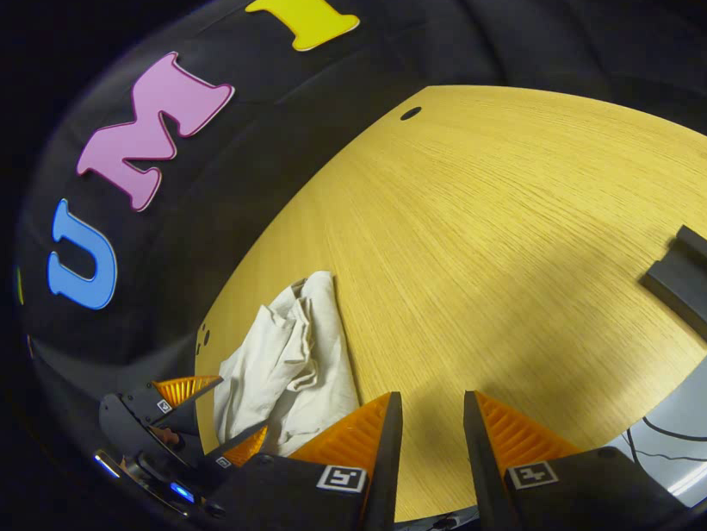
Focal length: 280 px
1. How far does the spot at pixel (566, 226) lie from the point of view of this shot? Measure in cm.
17.1
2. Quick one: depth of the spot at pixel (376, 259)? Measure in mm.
331
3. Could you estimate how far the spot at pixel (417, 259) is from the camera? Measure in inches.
11.1
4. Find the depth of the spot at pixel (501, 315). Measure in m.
0.180
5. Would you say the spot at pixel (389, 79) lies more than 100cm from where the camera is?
No
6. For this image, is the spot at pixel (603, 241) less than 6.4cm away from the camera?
No
